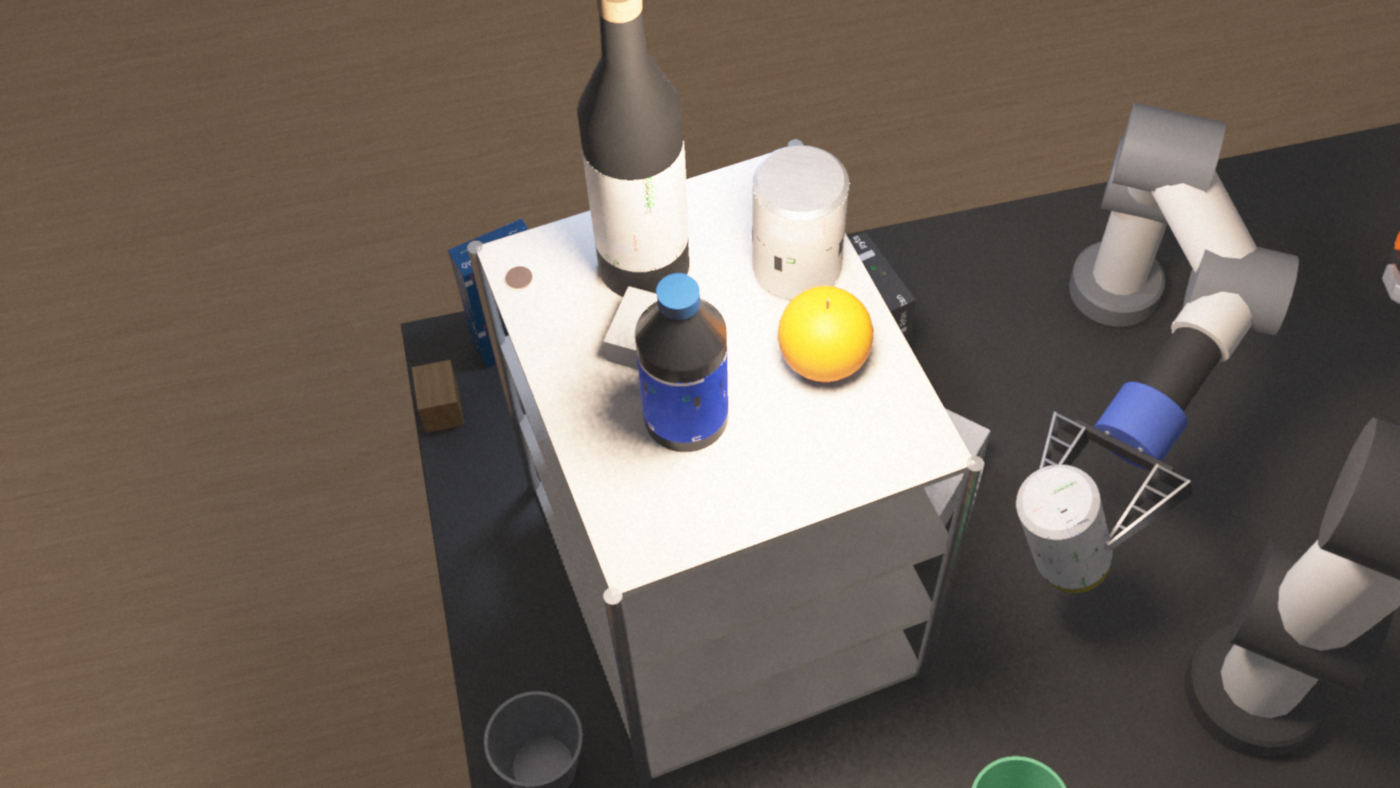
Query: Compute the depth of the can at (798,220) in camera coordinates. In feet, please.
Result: 3.8
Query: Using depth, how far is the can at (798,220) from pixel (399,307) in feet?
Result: 6.2
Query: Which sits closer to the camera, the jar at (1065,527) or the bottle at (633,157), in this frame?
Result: bottle
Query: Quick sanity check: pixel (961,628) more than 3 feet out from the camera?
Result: Yes
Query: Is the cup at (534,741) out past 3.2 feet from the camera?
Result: Yes
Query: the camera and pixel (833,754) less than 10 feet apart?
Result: Yes
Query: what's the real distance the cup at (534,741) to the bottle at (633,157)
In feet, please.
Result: 2.1
